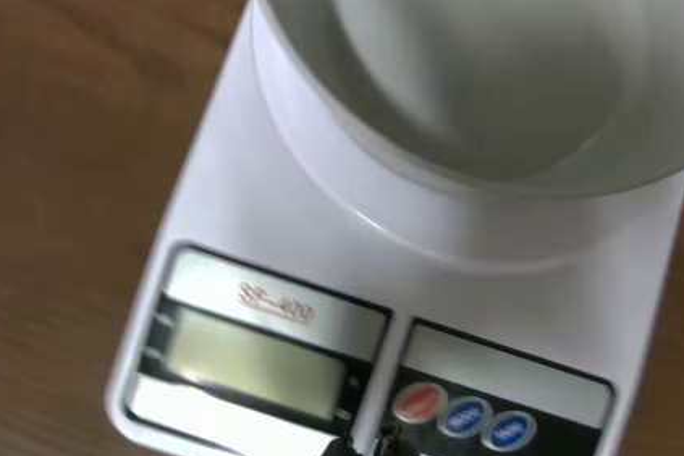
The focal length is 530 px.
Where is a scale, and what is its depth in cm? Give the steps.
Position in the image: (361, 303)
Endpoints: (167, 210), (639, 373)
Apparent size = √((639 − 167)² + (373 − 210)²) = 499 px
Real size ≈ 15.1 cm
Distance from the camera = focal length × real size / apparent size = 530 × 15.1 / 499 = 16.0 cm
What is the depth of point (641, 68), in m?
0.15
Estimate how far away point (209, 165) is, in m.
0.16
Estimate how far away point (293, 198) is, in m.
0.16
